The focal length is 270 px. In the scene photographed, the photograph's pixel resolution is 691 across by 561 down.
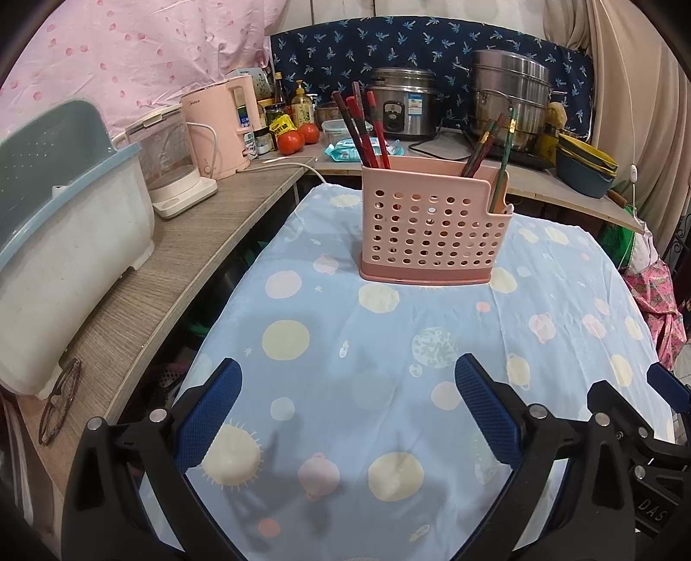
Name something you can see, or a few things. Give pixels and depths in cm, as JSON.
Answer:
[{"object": "chopsticks", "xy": [363, 130], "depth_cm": 21.3}, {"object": "pink holder", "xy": [432, 223], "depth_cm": 27.7}]

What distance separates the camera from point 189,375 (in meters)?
0.247

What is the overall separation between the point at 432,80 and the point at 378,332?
86.4cm

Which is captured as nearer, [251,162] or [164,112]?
[164,112]

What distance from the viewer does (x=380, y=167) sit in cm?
29.4

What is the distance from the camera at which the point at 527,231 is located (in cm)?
41.9

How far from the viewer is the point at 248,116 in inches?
20.27

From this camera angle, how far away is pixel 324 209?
1.547ft

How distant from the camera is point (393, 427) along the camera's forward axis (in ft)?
0.679

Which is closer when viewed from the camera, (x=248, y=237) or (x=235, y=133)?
(x=248, y=237)

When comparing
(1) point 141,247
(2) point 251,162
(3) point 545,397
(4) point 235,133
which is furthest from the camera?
(2) point 251,162

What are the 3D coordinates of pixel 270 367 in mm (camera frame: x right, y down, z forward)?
(-77, 90, 253)

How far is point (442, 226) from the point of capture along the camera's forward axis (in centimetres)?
27.7

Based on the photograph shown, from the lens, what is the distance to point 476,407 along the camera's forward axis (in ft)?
0.273

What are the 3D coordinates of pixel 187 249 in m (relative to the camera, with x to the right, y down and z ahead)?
(-0.237, -0.045, 0.346)

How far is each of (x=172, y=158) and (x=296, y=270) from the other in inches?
20.73

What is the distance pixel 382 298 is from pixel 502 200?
0.663 feet

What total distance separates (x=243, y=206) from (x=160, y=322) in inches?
10.22
